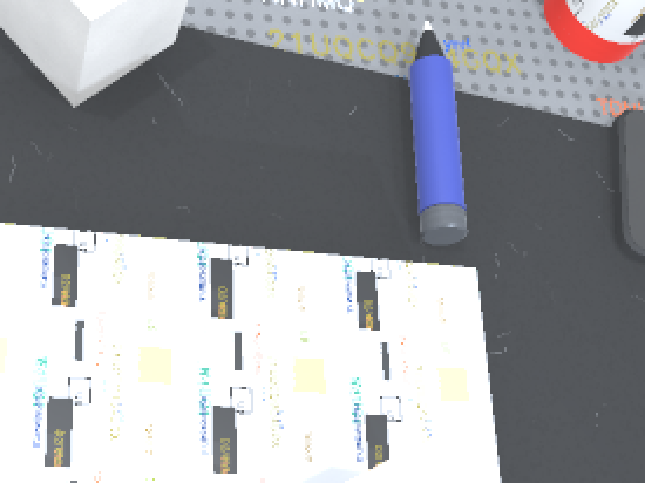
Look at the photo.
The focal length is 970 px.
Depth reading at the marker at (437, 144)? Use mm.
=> 398 mm
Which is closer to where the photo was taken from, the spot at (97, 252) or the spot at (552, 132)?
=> the spot at (97, 252)
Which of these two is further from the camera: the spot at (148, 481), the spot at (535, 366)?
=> the spot at (535, 366)
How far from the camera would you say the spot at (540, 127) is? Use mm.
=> 443 mm
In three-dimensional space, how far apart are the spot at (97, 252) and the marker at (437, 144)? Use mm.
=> 153 mm
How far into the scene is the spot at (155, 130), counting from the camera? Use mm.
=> 377 mm
